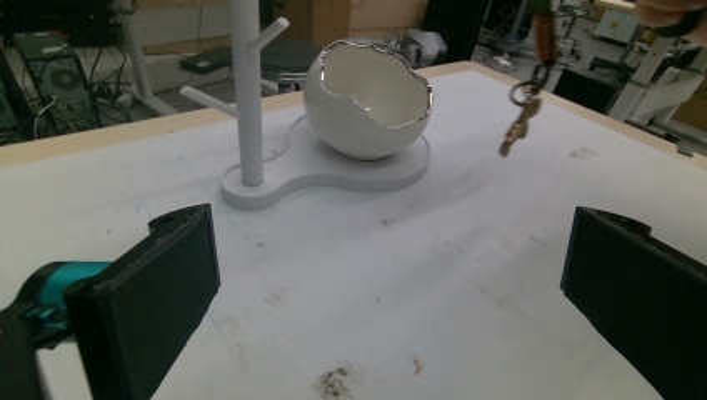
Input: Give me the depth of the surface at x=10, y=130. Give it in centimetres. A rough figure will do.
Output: About 119 centimetres
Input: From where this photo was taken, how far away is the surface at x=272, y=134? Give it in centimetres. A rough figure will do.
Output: About 44 centimetres
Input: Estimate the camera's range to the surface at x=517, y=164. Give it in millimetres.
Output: About 467 millimetres
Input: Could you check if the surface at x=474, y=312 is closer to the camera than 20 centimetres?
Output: No
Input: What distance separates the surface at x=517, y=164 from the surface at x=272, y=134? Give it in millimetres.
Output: About 315 millimetres
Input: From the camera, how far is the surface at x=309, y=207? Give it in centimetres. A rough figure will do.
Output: About 35 centimetres
